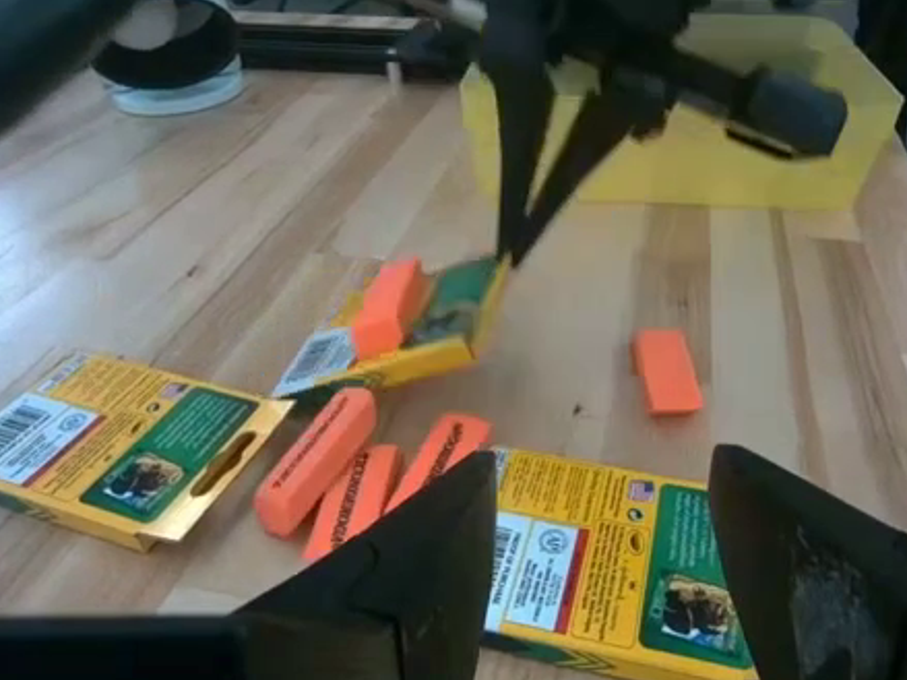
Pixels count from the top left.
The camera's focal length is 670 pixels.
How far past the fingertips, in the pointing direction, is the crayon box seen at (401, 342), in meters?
Still 0.160 m.
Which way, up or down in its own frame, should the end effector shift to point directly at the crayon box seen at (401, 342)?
Shift down.
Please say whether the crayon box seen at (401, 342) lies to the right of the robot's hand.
no
